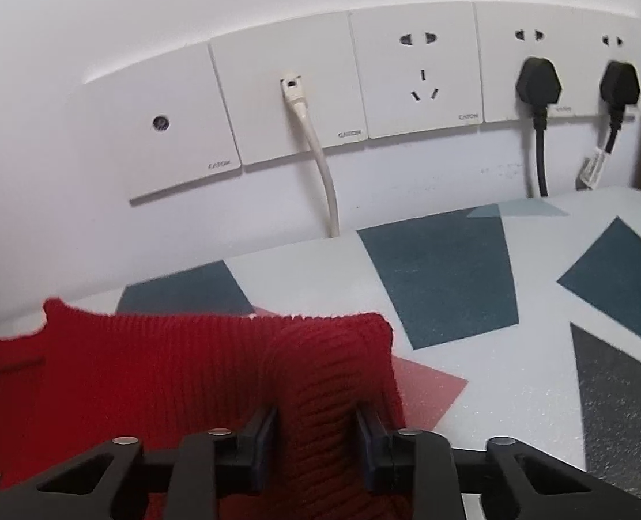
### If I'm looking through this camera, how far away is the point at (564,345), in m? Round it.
0.20 m

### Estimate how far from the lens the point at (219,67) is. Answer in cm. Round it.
25 cm

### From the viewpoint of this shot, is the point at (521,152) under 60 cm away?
yes

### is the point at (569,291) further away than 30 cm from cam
no

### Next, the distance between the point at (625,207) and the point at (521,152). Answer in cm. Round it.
10 cm

